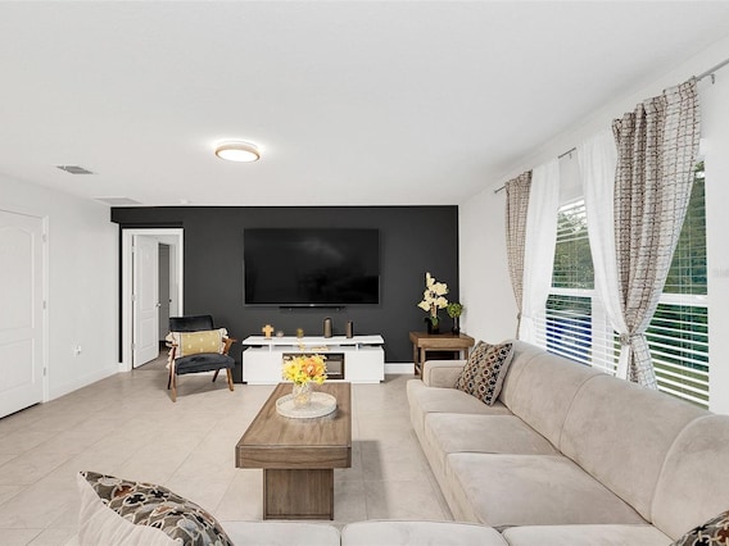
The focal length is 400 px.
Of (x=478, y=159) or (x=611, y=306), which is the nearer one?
(x=611, y=306)

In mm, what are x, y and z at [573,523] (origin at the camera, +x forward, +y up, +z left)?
(1640, -1010, -837)

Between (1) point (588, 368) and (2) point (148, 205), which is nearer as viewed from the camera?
(1) point (588, 368)

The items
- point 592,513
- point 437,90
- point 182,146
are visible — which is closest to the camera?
point 592,513

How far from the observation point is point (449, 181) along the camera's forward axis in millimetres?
4510

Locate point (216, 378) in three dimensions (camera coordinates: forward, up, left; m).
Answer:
(5.49, -1.48, 2.08)

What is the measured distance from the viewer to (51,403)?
175 inches

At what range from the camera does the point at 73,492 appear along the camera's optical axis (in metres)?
2.60

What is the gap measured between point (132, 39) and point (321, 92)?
95 cm

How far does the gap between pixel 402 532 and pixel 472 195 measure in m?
4.56

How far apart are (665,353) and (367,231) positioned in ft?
13.0

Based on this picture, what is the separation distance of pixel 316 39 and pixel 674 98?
177cm

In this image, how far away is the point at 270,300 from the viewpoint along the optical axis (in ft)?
18.9

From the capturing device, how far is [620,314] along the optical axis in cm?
239

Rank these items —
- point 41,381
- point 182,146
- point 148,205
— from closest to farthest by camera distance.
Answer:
1. point 182,146
2. point 41,381
3. point 148,205

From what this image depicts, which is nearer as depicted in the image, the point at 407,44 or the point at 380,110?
the point at 407,44

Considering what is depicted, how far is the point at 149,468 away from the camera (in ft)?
9.65

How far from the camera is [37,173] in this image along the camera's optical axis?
3894mm

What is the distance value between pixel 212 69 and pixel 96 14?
531 millimetres

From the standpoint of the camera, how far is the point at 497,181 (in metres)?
4.50

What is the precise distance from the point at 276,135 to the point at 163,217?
148 inches

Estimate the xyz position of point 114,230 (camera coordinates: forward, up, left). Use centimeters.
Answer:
(582, 65, 376)

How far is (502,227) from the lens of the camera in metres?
4.39
